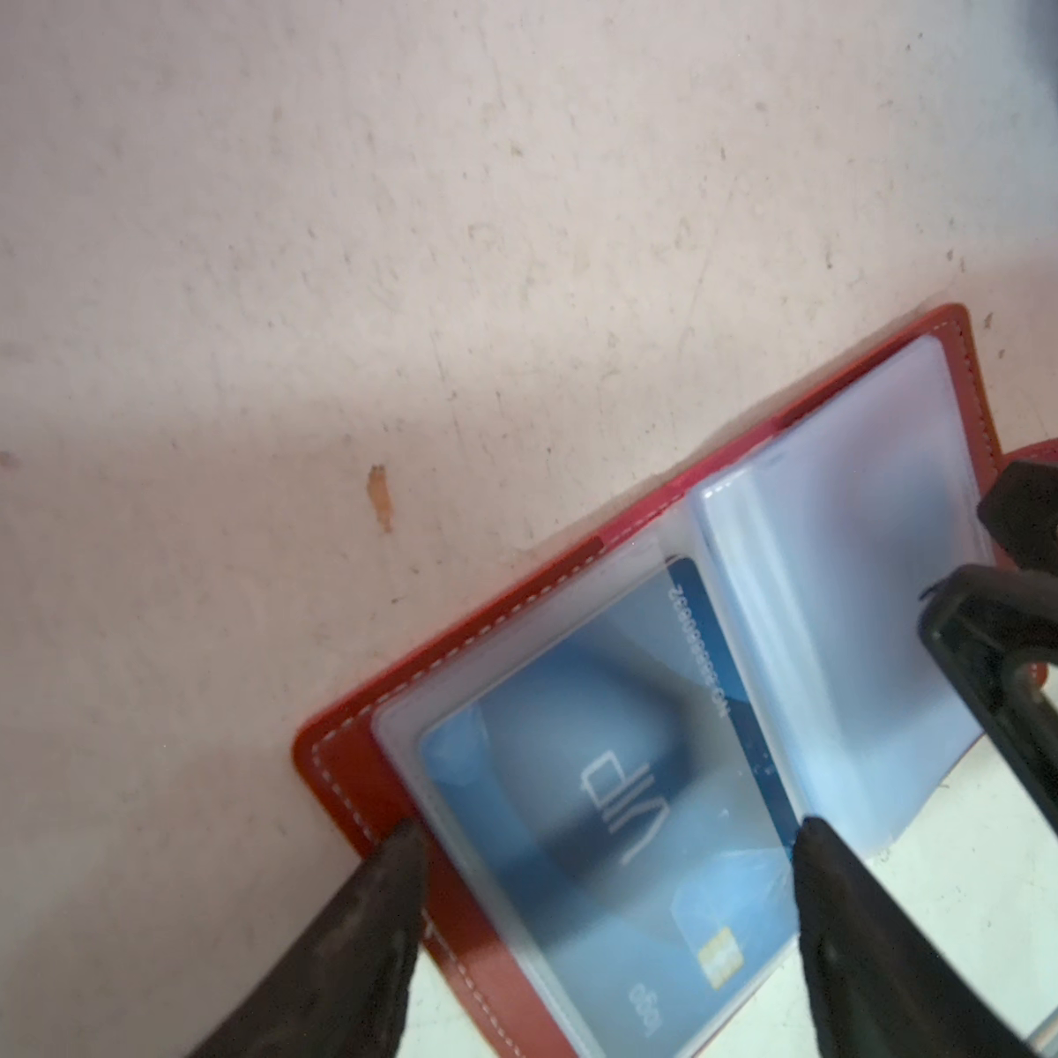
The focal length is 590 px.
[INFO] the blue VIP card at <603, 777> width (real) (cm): 5.6
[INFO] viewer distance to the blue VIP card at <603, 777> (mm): 107
